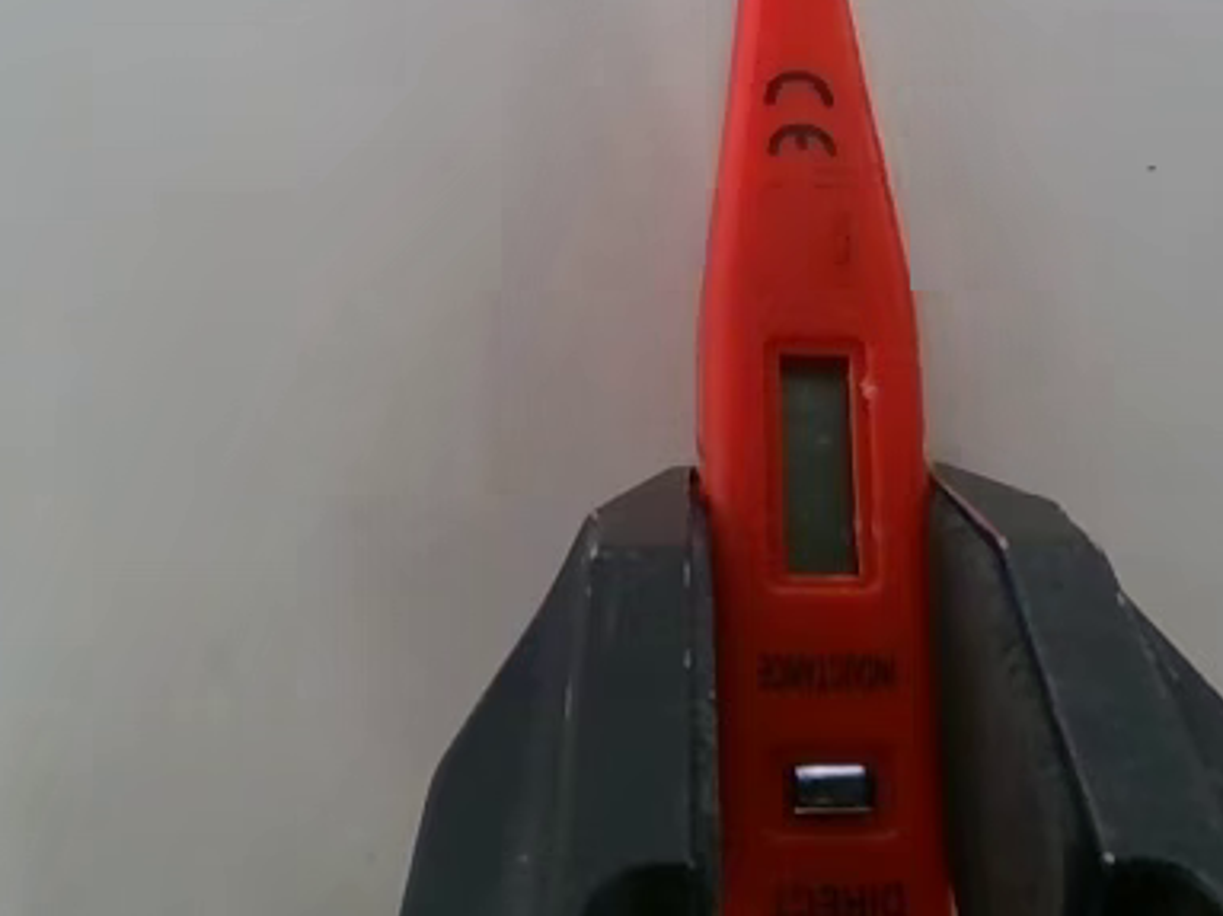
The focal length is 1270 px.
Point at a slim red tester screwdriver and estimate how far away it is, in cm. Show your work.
Position in the image: (809, 480)
Endpoints: (702, 418), (922, 411)
Span in pixels = sqrt((922 - 702)**2 + (418 - 411)**2) = 220 px
Actual span ~ 1.6 cm
Distance from the camera = focal length * actual span / span in pixels = 1270 * 1.6 / 220 = 9.2 cm
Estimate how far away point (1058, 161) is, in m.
0.11
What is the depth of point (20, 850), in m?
0.09
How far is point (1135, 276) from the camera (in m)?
0.10
